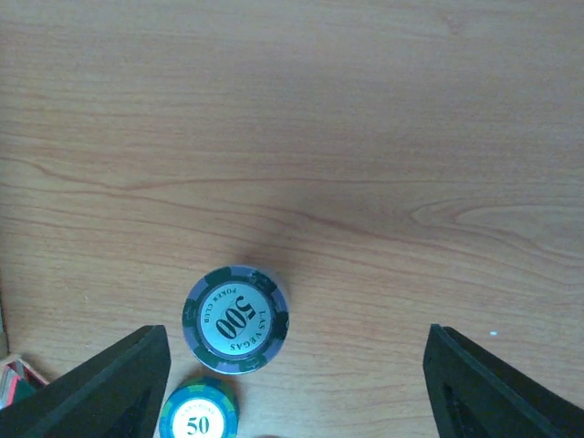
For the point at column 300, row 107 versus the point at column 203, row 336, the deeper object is the point at column 300, row 107.
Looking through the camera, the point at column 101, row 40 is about twenty-two centimetres away.
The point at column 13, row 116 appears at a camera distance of twenty-one centimetres.
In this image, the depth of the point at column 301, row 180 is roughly twenty-one centimetres.
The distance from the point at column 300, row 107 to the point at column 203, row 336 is fourteen centimetres.
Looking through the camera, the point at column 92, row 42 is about twenty-two centimetres away.
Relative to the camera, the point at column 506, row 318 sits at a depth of twenty centimetres.
